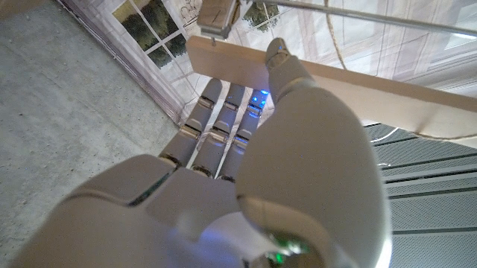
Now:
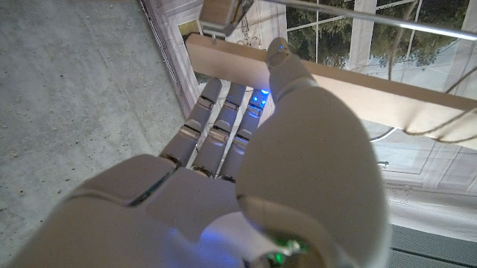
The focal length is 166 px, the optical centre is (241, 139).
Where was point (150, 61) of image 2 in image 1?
[100, 63]
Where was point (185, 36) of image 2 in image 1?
[125, 22]
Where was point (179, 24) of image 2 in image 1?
[113, 10]
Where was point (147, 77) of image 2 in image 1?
[105, 81]
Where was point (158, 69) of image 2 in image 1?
[112, 69]
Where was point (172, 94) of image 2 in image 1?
[137, 89]
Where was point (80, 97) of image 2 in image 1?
[51, 128]
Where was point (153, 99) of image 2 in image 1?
[121, 101]
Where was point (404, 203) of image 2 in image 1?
hidden
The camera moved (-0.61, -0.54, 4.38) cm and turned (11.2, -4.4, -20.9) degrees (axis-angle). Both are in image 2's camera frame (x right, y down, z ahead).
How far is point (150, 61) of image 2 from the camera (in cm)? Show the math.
In image 1: (100, 63)
Lens distortion: small, but non-square pixels can throw off triangulation
Depth ≈ 65.8 cm
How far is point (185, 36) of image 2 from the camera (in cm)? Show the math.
In image 1: (125, 22)
Lens distortion: small, but non-square pixels can throw off triangulation
Depth ≈ 56.7 cm
